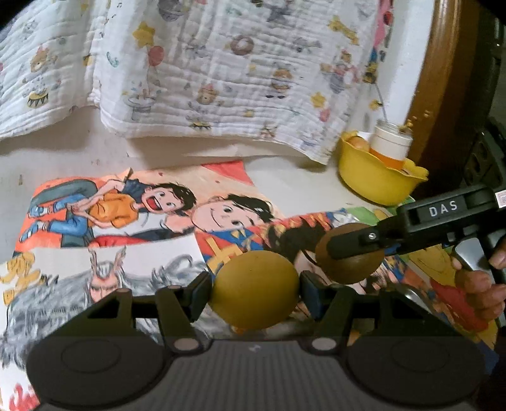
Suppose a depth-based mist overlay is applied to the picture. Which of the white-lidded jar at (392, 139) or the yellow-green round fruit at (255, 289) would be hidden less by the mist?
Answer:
The yellow-green round fruit
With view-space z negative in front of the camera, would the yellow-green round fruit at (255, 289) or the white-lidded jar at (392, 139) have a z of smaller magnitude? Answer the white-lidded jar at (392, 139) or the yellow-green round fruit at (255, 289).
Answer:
The yellow-green round fruit
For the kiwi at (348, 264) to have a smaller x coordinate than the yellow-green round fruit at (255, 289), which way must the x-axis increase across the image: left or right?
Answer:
Left
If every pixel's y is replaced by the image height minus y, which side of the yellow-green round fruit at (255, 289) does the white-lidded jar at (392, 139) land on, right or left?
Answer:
Right
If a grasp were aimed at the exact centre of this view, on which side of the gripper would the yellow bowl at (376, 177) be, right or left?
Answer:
Right
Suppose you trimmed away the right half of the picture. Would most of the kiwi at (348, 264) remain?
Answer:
No
